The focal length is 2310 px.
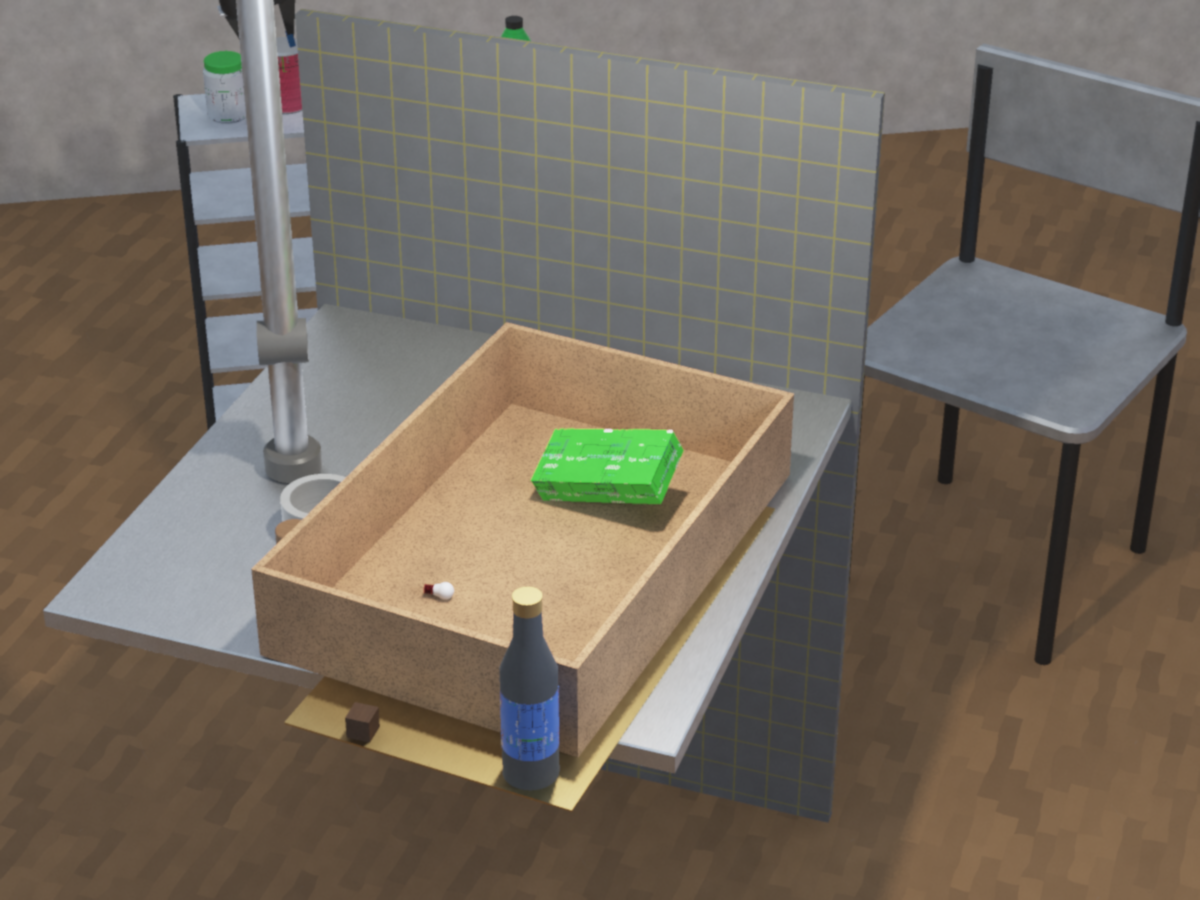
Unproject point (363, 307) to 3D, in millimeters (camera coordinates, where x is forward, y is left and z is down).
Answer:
(3254, 333, -201)

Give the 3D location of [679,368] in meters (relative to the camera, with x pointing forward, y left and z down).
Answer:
(2.889, -0.100, -0.102)

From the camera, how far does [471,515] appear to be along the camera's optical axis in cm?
282.4

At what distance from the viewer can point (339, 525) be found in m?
2.679

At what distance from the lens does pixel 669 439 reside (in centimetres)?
277.9

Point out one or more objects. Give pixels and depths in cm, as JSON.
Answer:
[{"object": "cube", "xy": [362, 722], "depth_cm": 246.1}, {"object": "bulb", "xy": [439, 590], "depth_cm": 267.1}]

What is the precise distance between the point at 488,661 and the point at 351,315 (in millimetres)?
934

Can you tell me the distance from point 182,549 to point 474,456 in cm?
39.4

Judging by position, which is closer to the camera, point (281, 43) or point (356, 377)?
point (356, 377)

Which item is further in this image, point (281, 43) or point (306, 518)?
point (281, 43)

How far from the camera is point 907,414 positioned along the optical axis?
4.424 meters

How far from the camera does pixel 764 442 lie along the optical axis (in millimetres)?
2778

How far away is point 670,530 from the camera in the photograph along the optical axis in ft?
9.179

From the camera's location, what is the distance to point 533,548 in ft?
9.077

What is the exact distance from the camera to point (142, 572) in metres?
2.735

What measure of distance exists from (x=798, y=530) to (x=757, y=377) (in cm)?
24.4

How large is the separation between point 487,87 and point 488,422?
43.5 centimetres

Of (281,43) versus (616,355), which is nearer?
(616,355)
